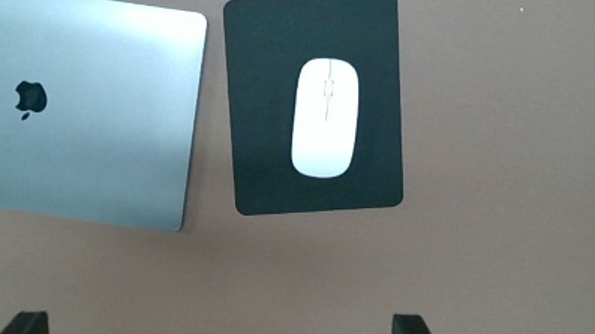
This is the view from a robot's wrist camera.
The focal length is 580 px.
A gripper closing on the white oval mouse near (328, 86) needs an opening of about 5.9 centimeters.
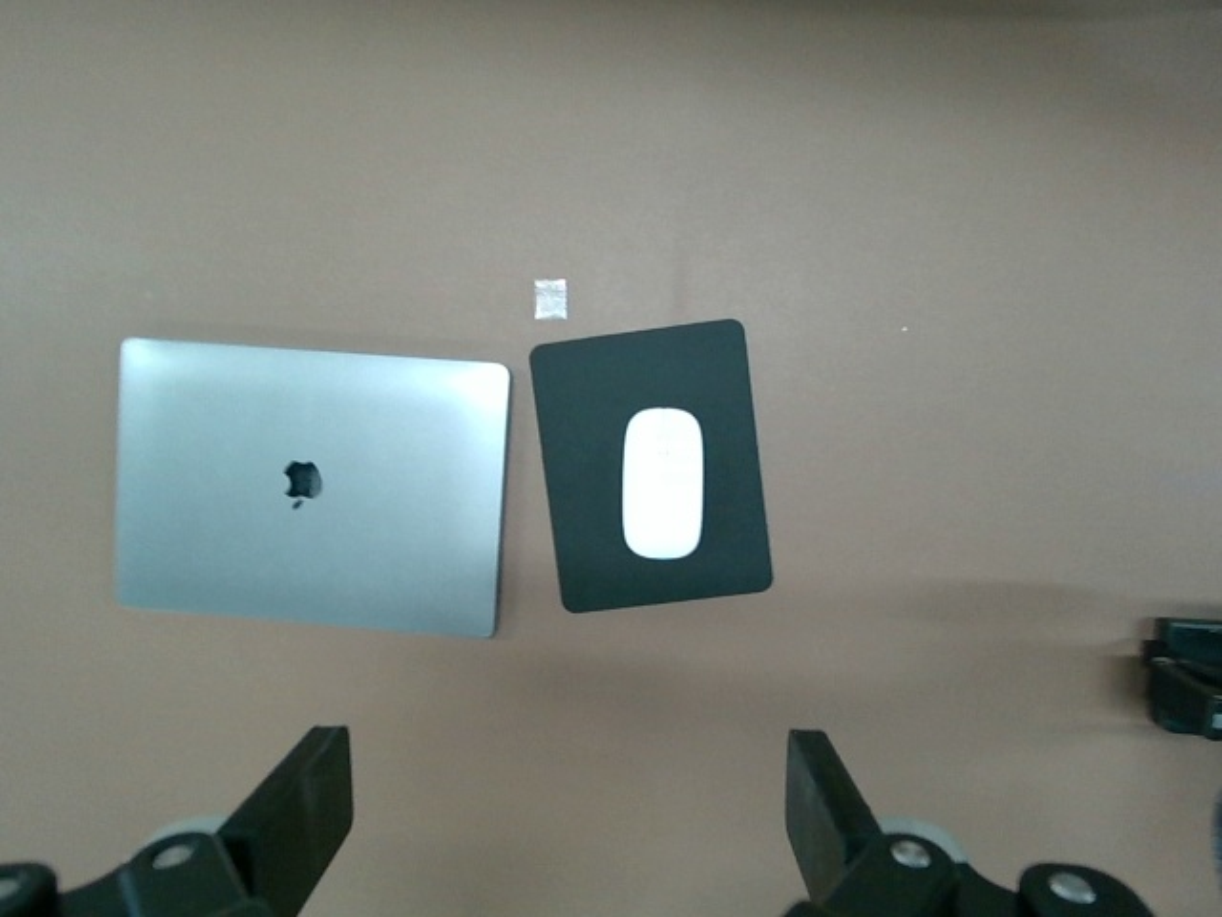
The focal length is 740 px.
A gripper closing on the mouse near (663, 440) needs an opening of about 6.0 centimeters.
